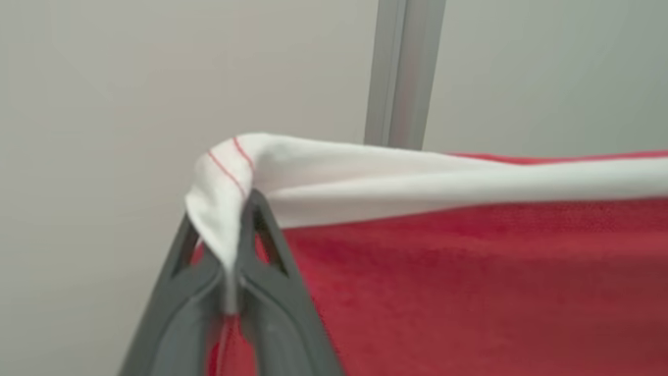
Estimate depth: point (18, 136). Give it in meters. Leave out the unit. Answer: 0.273
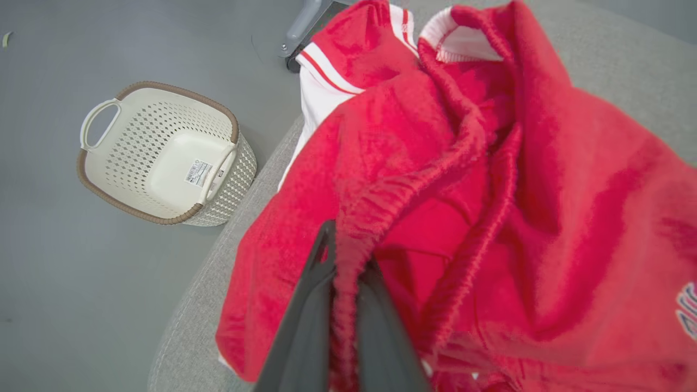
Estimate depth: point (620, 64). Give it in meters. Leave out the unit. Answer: 0.219
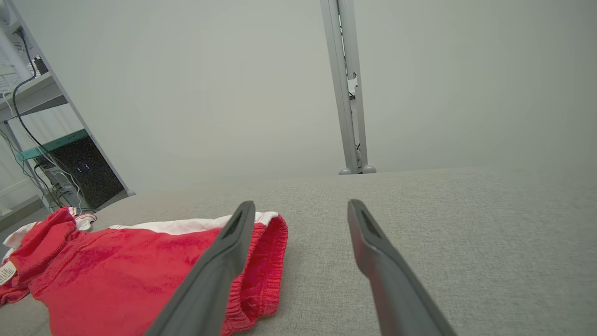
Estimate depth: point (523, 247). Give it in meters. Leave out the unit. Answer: 0.202
